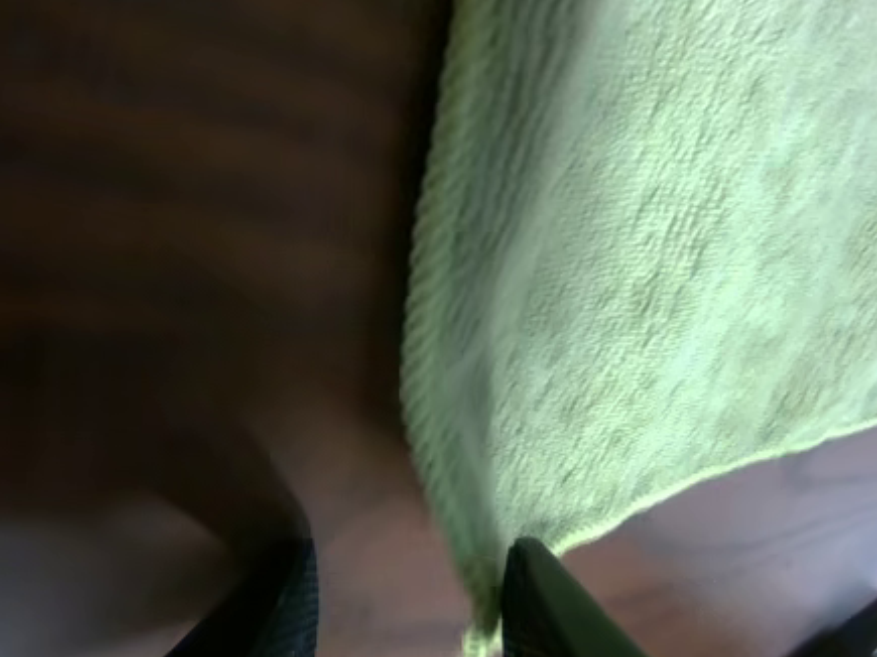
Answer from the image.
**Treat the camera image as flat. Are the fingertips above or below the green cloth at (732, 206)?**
Below.

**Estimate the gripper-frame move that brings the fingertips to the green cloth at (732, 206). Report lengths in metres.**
right by 0.061 / up by 0.041 / forward by 0.047

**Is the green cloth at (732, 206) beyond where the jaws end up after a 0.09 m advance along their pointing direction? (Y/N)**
N.

